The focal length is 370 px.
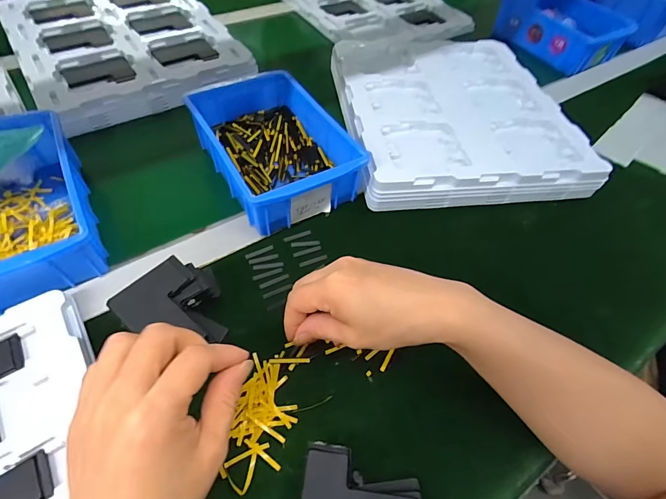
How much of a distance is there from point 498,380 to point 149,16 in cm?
70.6

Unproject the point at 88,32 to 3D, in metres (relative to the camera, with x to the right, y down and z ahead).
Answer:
(-0.366, -0.325, 0.548)

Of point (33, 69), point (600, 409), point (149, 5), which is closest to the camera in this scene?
point (600, 409)

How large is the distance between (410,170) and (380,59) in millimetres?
263

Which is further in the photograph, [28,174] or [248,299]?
[28,174]

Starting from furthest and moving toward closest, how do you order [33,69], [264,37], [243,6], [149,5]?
[264,37]
[243,6]
[149,5]
[33,69]

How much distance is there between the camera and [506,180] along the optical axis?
0.419 metres

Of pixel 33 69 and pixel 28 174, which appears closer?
pixel 28 174

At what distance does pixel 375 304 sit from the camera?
0.242 meters

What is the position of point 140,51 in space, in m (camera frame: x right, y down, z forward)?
(-0.275, -0.284, 0.524)

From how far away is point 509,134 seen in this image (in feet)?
1.552

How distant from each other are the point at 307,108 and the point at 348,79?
10.2cm

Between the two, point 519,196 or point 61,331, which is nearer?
point 61,331

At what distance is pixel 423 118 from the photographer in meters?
0.469

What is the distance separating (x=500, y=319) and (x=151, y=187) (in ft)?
1.549

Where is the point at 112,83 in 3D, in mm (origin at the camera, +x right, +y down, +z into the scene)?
(-294, -222, 490)

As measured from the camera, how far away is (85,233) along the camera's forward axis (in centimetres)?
30.7

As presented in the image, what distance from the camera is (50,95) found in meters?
0.456

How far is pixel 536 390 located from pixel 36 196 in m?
0.505

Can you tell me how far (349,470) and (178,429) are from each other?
12.3 centimetres

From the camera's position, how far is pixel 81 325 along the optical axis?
0.310 metres

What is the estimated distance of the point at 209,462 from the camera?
7.79 inches

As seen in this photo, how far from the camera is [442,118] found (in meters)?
0.475
